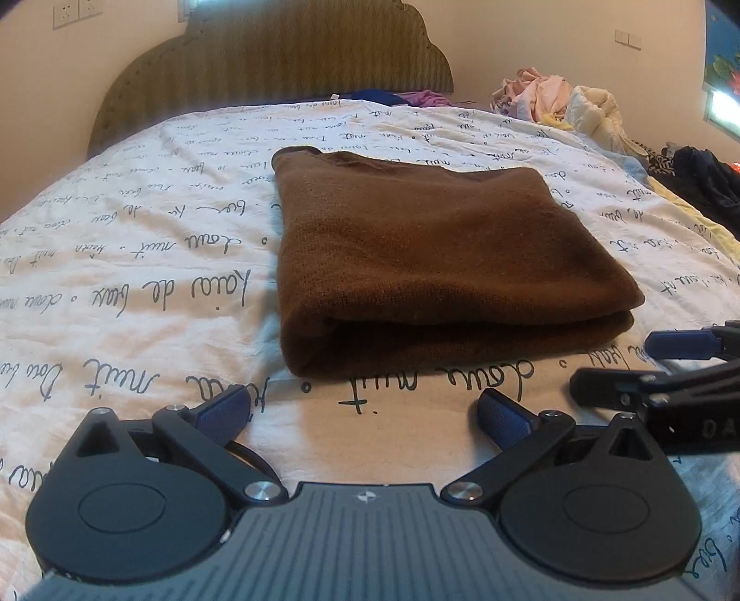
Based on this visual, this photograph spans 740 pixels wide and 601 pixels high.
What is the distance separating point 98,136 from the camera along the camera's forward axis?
2.367ft

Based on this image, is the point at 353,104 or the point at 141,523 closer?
the point at 141,523

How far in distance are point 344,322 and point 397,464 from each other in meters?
0.061

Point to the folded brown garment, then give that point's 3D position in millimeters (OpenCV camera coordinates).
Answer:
(430,250), at (33, -30, 176)

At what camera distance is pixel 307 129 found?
0.525 metres

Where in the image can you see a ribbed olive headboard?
(273, 60)

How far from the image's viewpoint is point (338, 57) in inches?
50.02

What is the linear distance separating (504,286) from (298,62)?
4.790 ft

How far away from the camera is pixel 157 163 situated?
0.382 m

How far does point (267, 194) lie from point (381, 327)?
0.212 metres

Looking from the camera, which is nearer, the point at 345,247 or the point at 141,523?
the point at 141,523

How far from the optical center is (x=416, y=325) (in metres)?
0.148

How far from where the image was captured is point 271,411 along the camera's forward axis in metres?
0.140

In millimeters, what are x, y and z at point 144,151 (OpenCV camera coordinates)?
(-359, -253, 430)

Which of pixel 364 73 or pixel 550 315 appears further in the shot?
pixel 364 73

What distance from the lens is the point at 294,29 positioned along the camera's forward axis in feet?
3.415

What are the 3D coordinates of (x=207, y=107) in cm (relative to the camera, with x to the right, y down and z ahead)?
(-56.4, -70.8, 97.3)

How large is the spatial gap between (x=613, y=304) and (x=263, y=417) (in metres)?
0.184

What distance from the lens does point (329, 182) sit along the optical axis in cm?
21.8
